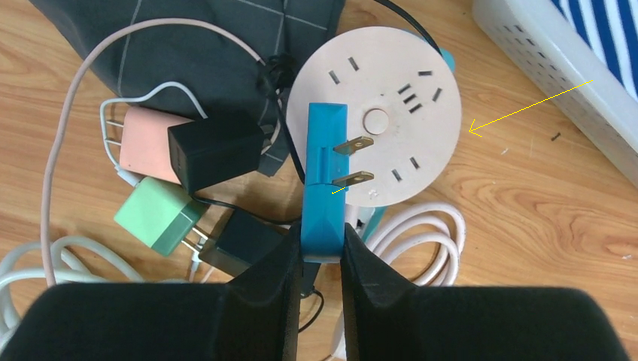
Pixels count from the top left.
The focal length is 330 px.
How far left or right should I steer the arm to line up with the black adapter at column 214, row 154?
Left: 6.2 centimeters
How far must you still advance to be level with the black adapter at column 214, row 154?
Approx. 4.8 centimeters
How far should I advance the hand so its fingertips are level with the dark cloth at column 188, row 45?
Approx. 11.2 centimeters
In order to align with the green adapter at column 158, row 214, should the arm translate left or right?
Left
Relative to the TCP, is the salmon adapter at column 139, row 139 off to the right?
Nope
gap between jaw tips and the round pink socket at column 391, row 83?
Approx. 8.8 centimeters
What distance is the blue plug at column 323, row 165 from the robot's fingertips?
Approx. 3.6 centimeters
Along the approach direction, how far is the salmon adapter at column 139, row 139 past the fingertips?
Approx. 6.8 centimeters
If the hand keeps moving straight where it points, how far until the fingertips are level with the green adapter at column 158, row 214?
Approx. 3.8 centimeters
